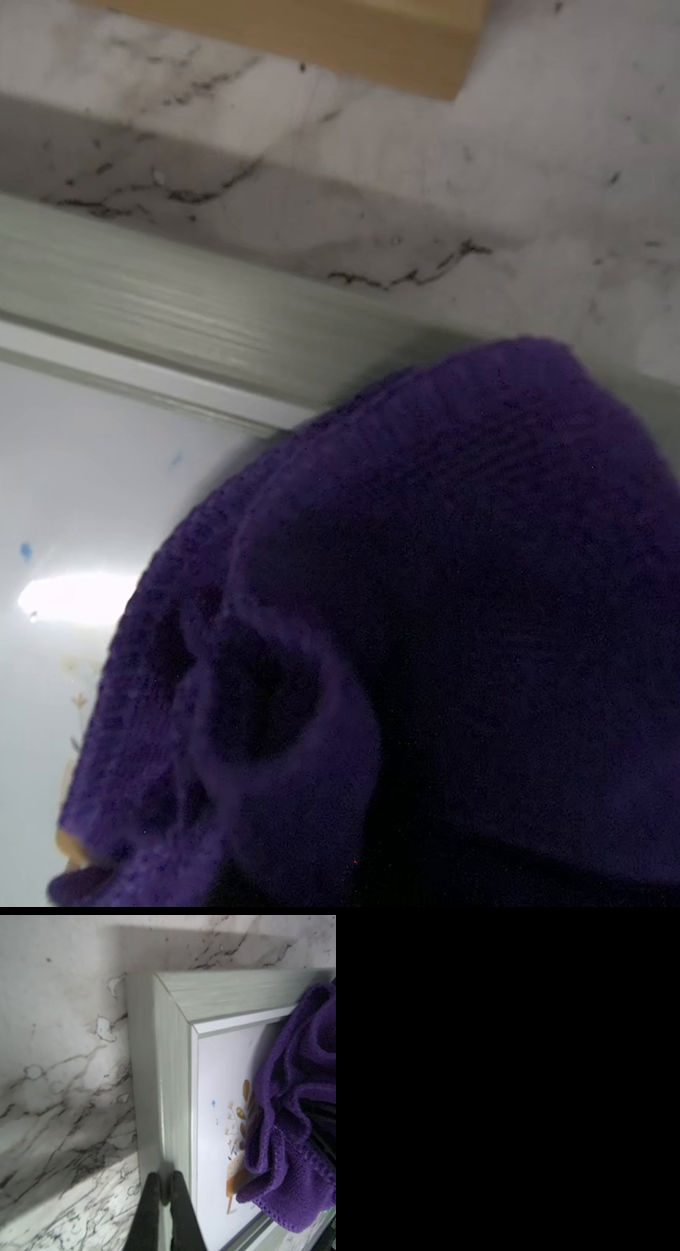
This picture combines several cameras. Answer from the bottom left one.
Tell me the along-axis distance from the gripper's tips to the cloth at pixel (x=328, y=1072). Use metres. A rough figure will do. 0.03 metres.
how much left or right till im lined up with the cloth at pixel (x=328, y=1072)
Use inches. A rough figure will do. Right by 3 inches.
